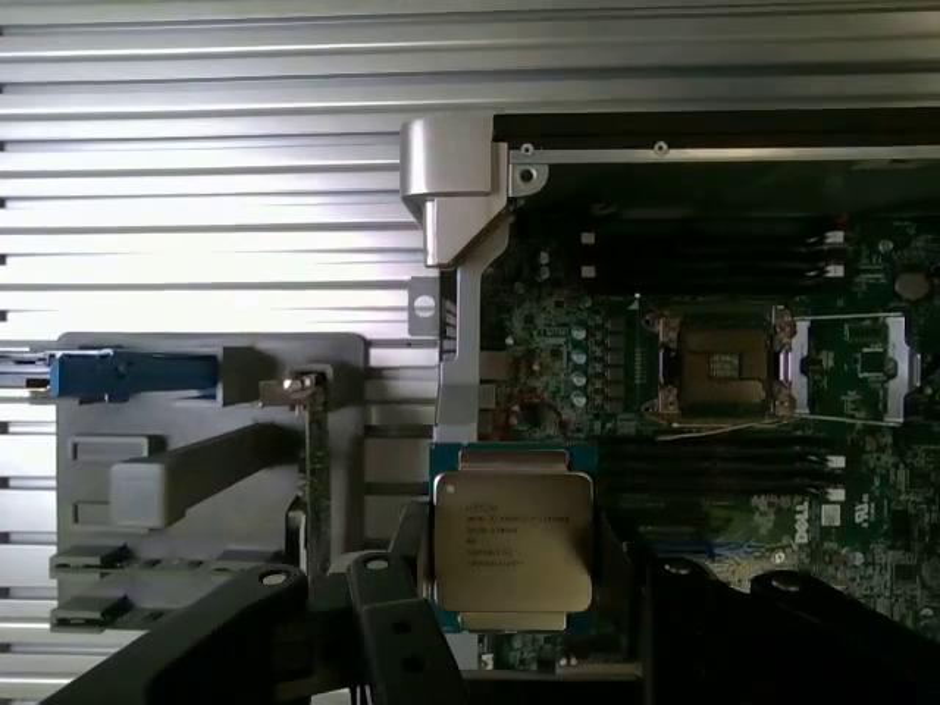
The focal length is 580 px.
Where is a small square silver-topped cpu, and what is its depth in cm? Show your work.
Position in the image: (514, 532)
Opposite edges: (513, 473), (513, 611)
Apparent span = 611 - 473 = 138 px
Physical span ≈ 3.4 cm
Distance = focal length * physical span / apparent span = 580 * 3.4 / 138 = 14.3 cm
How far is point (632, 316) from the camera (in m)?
0.367
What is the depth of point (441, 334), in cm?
23.7
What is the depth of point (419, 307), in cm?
23.8
